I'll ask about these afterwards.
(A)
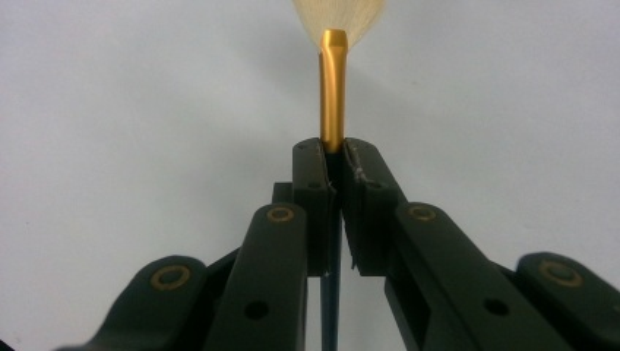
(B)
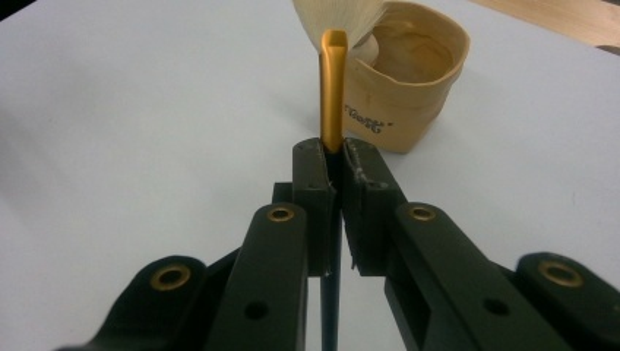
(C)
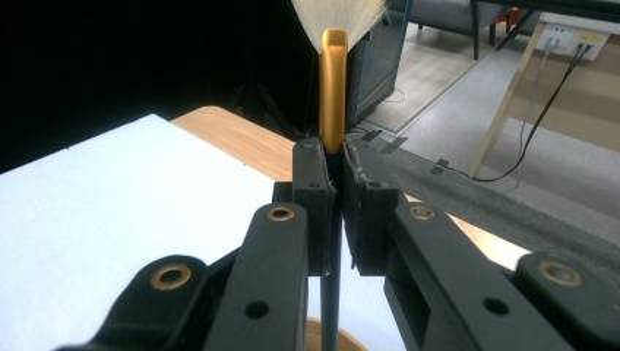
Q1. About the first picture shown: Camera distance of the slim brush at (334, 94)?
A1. I'd say 87 millimeters.

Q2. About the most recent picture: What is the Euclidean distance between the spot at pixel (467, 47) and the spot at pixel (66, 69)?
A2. roughly 3386 millimeters

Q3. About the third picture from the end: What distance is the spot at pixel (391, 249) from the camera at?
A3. The camera is 76 millimeters from the spot at pixel (391, 249).

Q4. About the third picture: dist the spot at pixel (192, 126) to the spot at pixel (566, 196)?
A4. About 1713 millimeters.

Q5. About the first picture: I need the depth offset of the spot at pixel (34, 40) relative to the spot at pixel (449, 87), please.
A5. It's 23 millimeters farther away.

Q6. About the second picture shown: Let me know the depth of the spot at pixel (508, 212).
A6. I'd say 214 millimeters.

